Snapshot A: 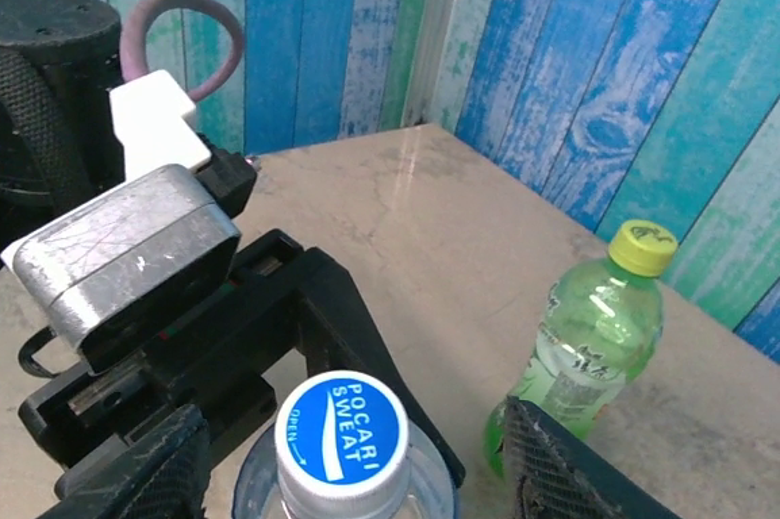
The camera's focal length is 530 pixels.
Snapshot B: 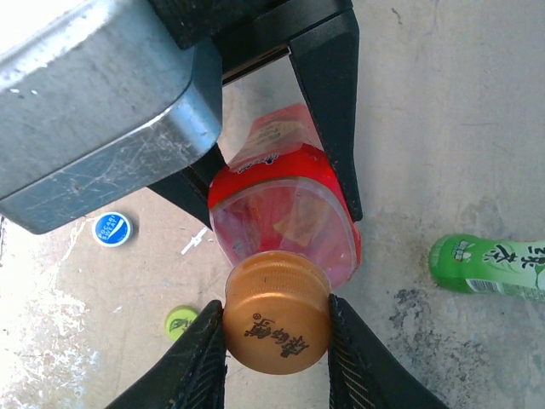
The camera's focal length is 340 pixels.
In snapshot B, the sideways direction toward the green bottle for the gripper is right.
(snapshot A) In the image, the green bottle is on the right.
